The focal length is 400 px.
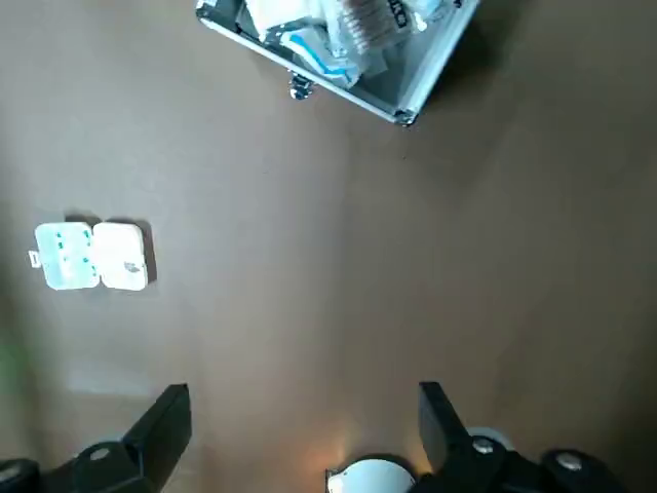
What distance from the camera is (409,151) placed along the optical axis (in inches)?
21.19

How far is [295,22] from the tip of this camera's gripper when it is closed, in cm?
41.8

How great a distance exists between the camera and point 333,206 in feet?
1.894

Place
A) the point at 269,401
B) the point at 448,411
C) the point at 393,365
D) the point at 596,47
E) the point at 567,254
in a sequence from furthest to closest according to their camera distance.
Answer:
1. the point at 269,401
2. the point at 393,365
3. the point at 567,254
4. the point at 596,47
5. the point at 448,411

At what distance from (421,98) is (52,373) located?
81.3 centimetres

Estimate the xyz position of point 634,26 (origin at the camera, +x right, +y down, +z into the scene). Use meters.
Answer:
(0.355, -0.258, 0.461)

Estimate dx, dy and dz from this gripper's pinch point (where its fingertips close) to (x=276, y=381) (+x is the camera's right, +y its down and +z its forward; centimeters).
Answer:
(-8.5, 18.1, 54.4)

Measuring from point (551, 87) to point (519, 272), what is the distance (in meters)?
0.252

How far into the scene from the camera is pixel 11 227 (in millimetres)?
649

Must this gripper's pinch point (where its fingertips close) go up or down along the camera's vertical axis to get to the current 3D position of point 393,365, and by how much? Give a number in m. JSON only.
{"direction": "down", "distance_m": 0.140}

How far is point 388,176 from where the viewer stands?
0.553 m

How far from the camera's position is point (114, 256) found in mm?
628

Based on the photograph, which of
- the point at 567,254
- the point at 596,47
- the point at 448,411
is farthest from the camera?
the point at 567,254

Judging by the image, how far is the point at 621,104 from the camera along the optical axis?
0.490 m

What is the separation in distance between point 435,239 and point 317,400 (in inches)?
14.01

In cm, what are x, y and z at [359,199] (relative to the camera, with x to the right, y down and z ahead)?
(4.3, -6.9, 56.9)

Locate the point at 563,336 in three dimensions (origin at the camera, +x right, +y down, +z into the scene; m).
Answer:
(0.360, 0.136, 0.609)

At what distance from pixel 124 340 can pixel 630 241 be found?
0.818 metres

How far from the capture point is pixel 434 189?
0.552 metres

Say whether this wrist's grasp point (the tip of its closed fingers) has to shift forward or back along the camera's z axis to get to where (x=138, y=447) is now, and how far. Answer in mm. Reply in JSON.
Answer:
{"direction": "back", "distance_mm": 50}

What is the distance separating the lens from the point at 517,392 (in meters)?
0.655

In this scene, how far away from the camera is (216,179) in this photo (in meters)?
0.581

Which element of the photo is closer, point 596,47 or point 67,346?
point 596,47

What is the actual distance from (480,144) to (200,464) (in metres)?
0.785

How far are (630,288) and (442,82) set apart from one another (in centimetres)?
40.2

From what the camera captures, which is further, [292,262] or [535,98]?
[292,262]

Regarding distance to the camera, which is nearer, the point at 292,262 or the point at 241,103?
the point at 241,103
